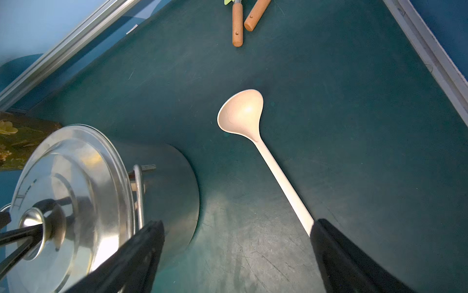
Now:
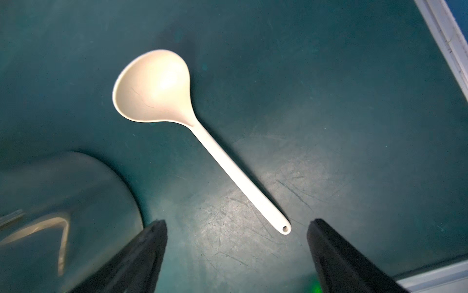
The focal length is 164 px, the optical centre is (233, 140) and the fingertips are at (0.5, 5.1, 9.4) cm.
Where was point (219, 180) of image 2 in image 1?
[267, 187]
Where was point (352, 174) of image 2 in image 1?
[385, 206]
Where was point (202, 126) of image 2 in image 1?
[263, 143]
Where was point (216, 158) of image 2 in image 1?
[271, 168]
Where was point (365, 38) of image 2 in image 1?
[398, 103]
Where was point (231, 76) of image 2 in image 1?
[291, 113]
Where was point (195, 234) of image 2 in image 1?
[239, 229]
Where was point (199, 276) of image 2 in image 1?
[234, 270]
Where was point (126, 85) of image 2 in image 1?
[226, 107]
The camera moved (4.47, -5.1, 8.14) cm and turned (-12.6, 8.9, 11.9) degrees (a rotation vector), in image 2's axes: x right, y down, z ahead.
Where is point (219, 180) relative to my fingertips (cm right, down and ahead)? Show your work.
Same point in image 1: (267, 187)
Lens distortion: small
With the camera's turn undone = (267, 187) rotated by (12.6, -8.9, -11.9) degrees = (245, 144)
Parallax in y = 144 - 180 = -36 px
Pixels from centre = 144 - 140 = 4 px
Depth = (focal length * move down - pixels from centre * move ahead) / parallax = (164 * (-5.1) - 4 * 8.14) / (-36) = (-836.4 - 32.56) / (-36) = -868.96 / (-36) = 24.1 cm
Right of the camera ~ -2.1 cm
Down from the camera ~ 5.4 cm
Offset = (right, down, depth) - fingertips = (-2.1, 5.4, 24.1) - (0.5, 5.1, 9.4) = (-2.6, 0.3, 14.7) cm
Is that point where the fingertips would close? no
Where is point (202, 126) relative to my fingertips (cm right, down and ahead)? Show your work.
Same point in image 1: (263, 143)
Lens distortion: small
With the camera's turn undone = (263, 143) rotated by (12.6, -8.9, -11.9) degrees = (234, 103)
Parallax in x = 234 - 202 = 32 px
Pixels from centre = 234 - 233 = 1 px
Depth = (focal length * move right - pixels from centre * move ahead) / parallax = (164 * 4.47 - 1 * 8.14) / 32 = (733.08 - 8.14) / 32 = 724.94 / 32 = 22.7 cm
Right of the camera = (x - centre x) * depth / focal length = (202 - 233) * 22.7 / 164 = -4.3 cm
Down from the camera = (y - centre y) * depth / focal length = (126 - 140) * 22.7 / 164 = -1.9 cm
Offset = (right, down, depth) - fingertips = (-4.3, -1.9, 22.7) - (0.5, 5.1, 9.4) = (-4.8, -7.0, 13.3) cm
Is that point where the fingertips would close? no
